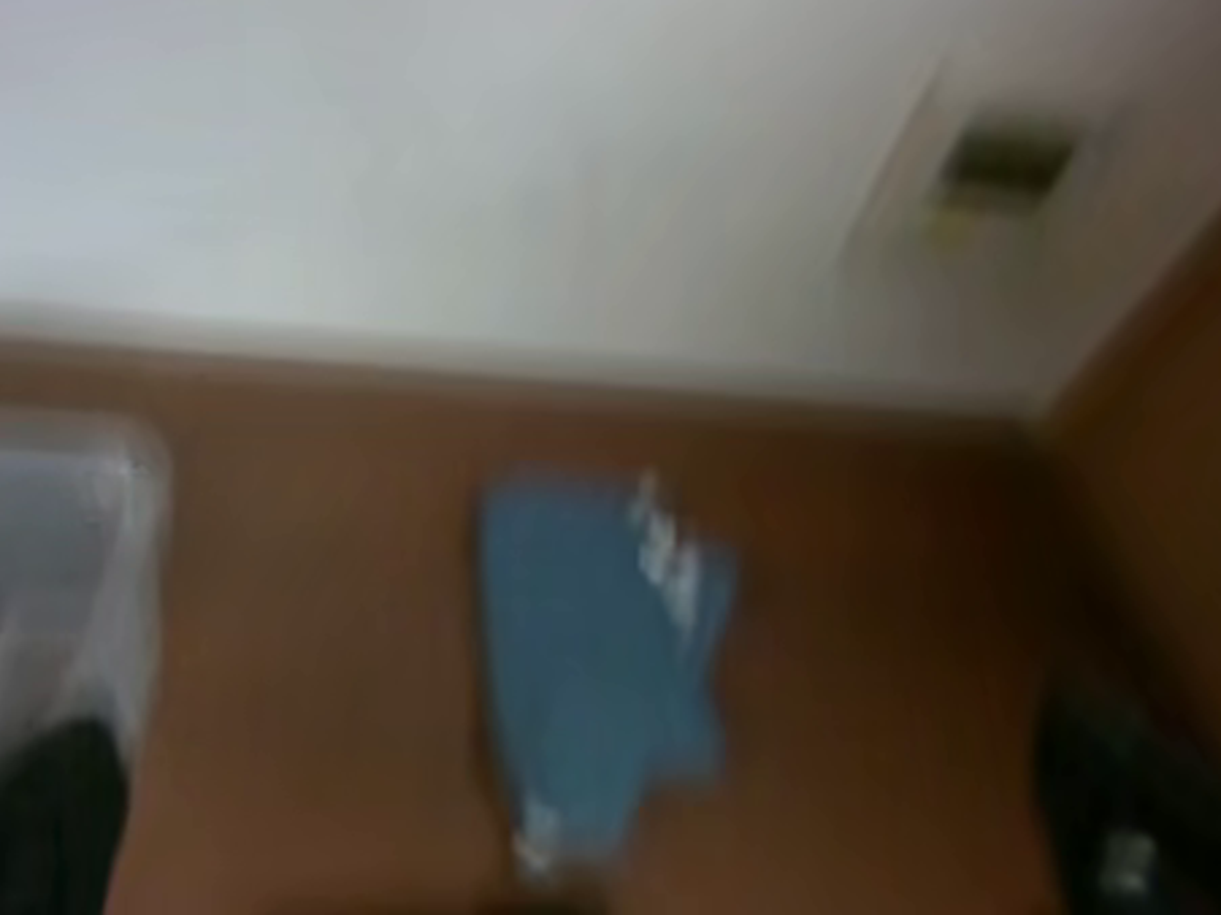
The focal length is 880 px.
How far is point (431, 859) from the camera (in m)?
0.417
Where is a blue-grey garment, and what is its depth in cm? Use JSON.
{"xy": [602, 710], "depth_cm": 44.4}
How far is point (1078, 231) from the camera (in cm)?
59.7
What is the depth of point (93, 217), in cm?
56.1
